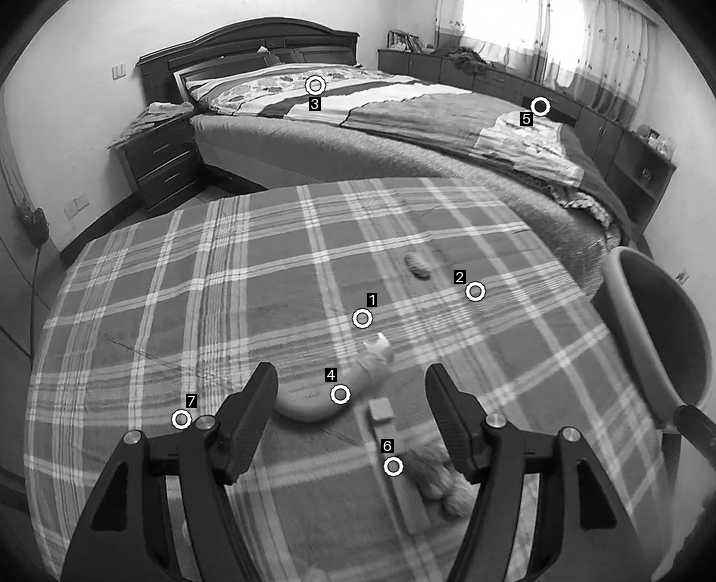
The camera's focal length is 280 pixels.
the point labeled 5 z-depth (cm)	173.4
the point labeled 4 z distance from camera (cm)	13.6
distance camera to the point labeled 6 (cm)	11.5
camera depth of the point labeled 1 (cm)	18.4
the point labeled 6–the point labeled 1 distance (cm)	9.9
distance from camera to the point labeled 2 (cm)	20.3
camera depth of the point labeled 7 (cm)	13.0
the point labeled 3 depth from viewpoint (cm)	128.3
